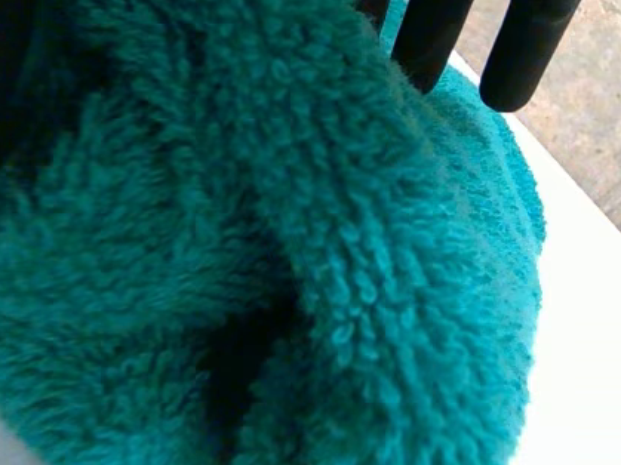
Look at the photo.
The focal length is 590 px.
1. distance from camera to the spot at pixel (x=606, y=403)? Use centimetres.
23.2
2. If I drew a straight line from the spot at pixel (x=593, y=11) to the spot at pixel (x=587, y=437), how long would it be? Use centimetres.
54.4
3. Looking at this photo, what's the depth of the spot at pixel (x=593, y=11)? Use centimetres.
60.5
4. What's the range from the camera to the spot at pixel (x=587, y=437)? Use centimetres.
20.1
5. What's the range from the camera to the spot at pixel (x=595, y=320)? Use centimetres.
29.6
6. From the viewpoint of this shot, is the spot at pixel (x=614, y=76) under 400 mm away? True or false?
False
